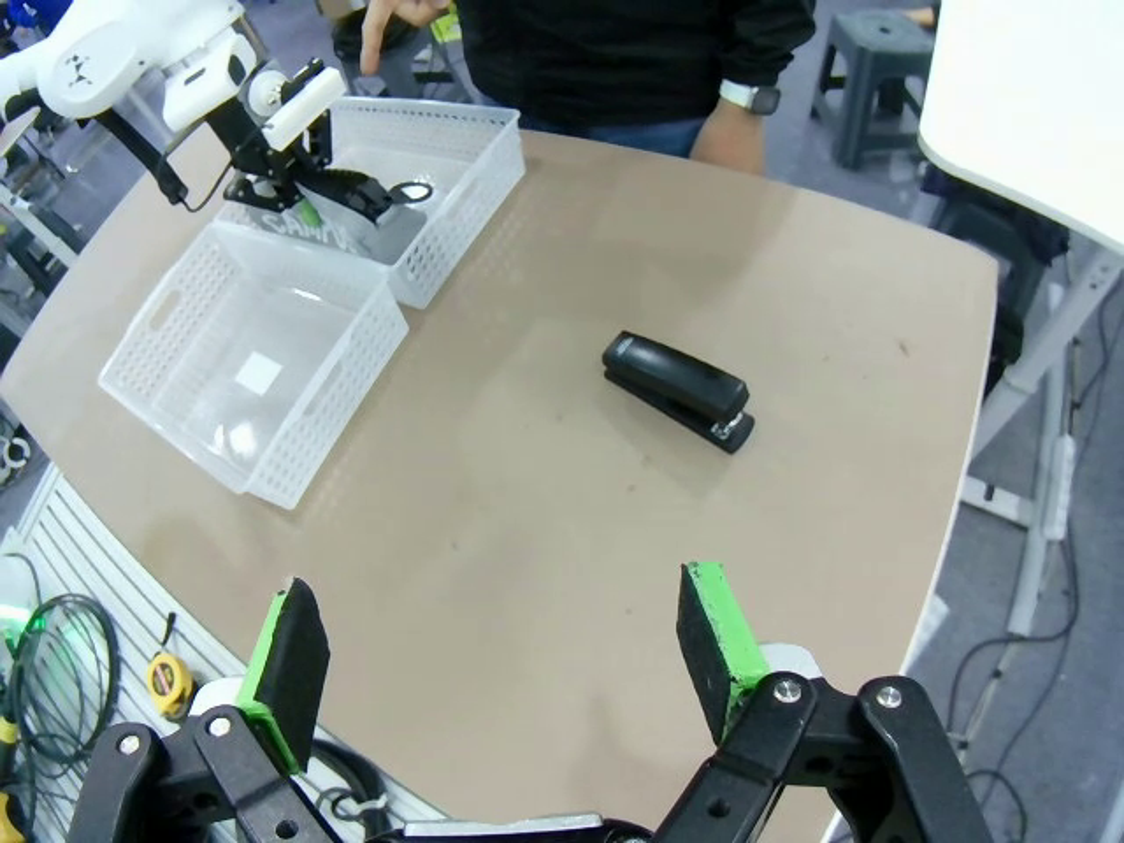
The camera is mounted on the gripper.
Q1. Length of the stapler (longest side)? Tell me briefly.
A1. Looks like 119 mm.

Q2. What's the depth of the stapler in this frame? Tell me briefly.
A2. Close to 427 mm.

